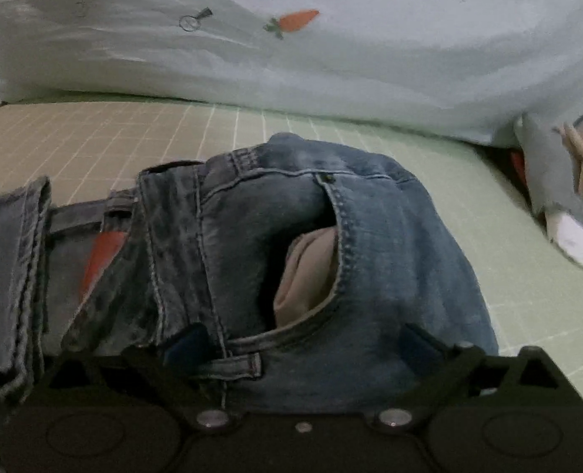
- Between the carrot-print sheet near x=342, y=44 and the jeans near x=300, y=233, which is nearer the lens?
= jeans
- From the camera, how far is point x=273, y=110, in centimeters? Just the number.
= 45.2
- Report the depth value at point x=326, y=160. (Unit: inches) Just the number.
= 7.3
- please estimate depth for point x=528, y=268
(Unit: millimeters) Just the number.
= 301
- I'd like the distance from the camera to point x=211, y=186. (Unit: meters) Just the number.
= 0.168
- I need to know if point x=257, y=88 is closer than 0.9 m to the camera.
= yes
